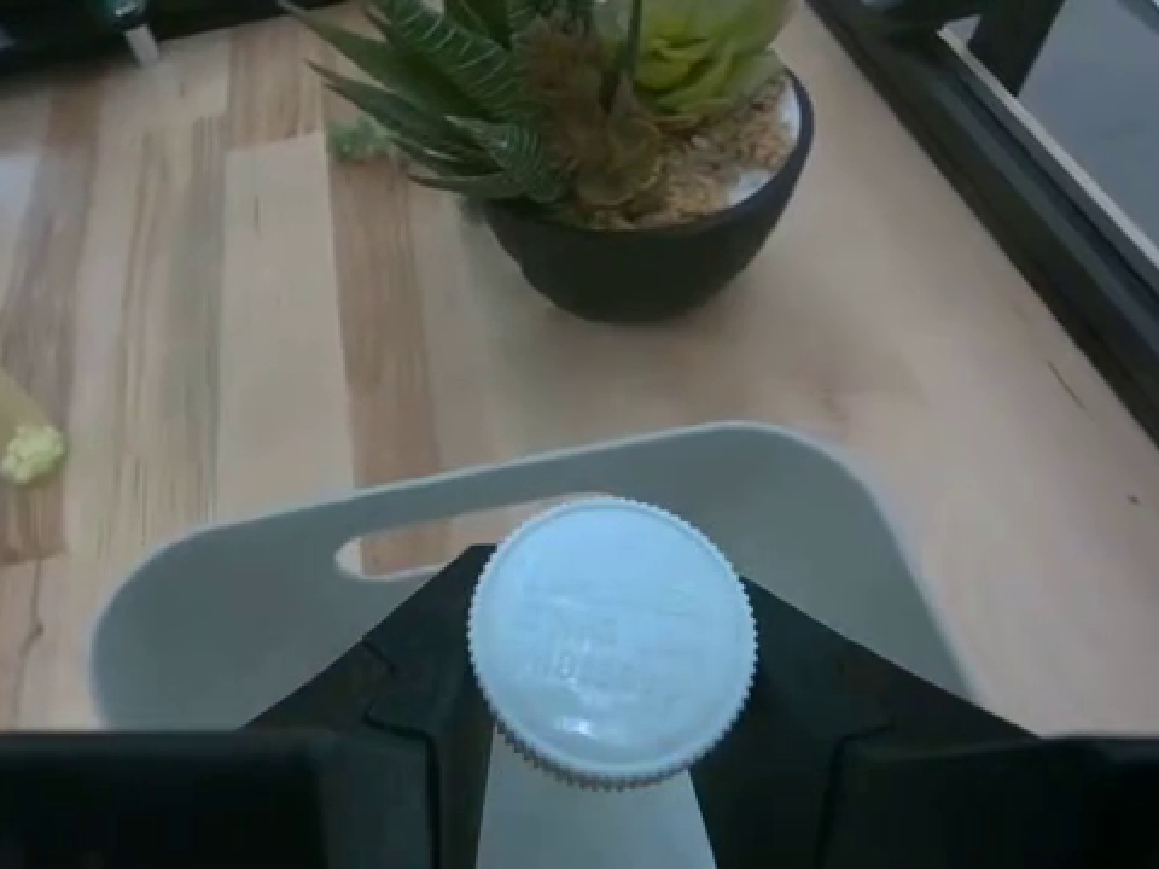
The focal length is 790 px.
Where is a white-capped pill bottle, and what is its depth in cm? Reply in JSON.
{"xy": [612, 633], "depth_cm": 7.1}
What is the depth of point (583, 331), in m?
0.257
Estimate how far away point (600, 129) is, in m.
0.189
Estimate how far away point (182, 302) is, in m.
0.285
